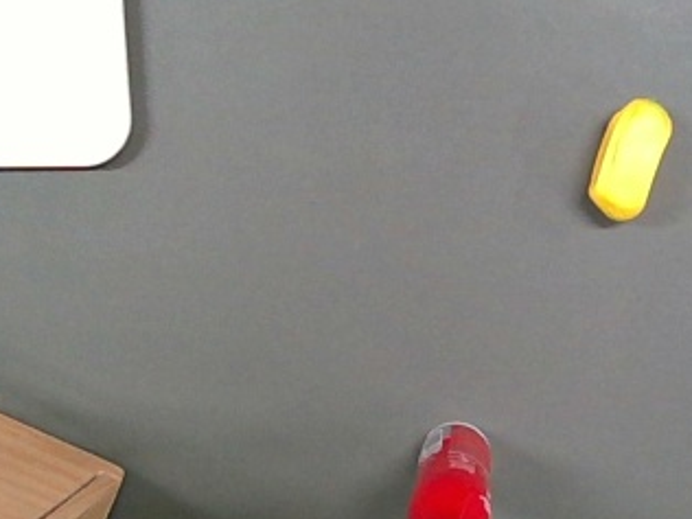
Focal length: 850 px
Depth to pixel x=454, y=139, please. Pixel x=454, y=139 sits about 592 millimetres away.
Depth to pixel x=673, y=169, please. Pixel x=673, y=169 sits about 572 millimetres away.
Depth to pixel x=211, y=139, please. Pixel x=211, y=139 sits about 618 millimetres away.
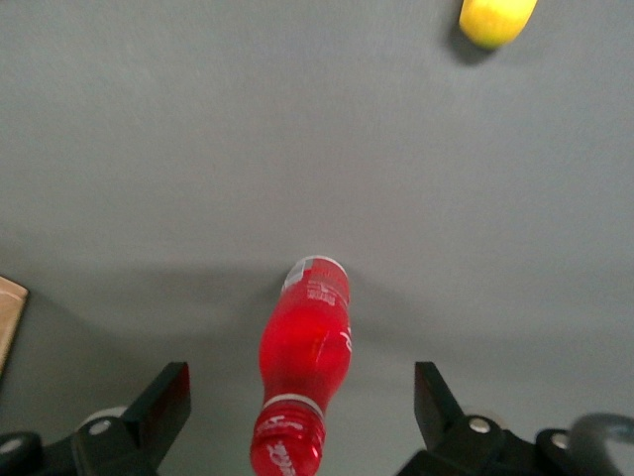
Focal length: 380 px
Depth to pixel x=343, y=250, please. Pixel x=343, y=250 sits about 304 millimetres away.
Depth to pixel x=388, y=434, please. Pixel x=388, y=434 sits about 340 millimetres away.
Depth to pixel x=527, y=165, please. Pixel x=527, y=165 sits about 286 millimetres away.
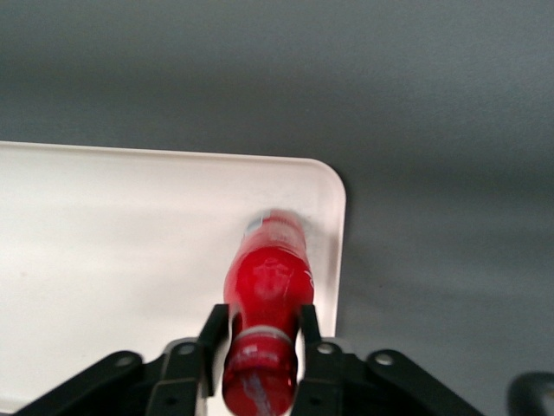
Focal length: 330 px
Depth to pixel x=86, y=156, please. Pixel x=86, y=156 sits about 302 millimetres away.
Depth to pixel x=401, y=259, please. Pixel x=401, y=259 sits about 288 millimetres away.
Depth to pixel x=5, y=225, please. Pixel x=5, y=225 sits about 313 millimetres away.
